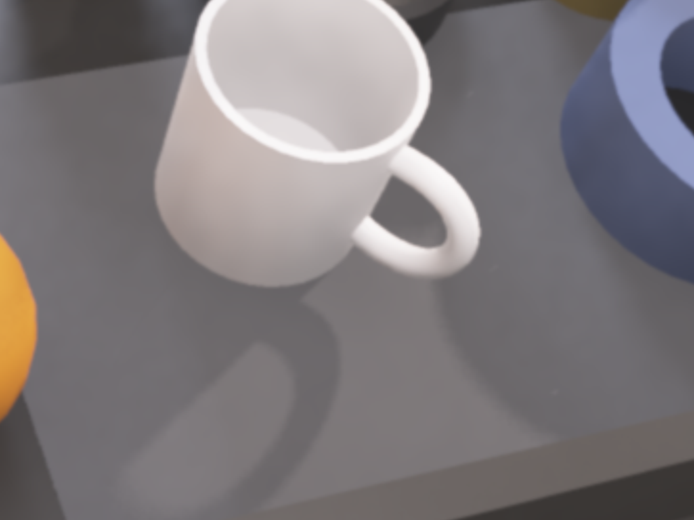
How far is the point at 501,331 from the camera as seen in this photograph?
1.598 ft

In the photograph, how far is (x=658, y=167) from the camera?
485 mm

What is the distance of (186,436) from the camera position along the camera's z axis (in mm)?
437

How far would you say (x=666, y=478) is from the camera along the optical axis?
404mm

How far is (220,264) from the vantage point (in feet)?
1.521
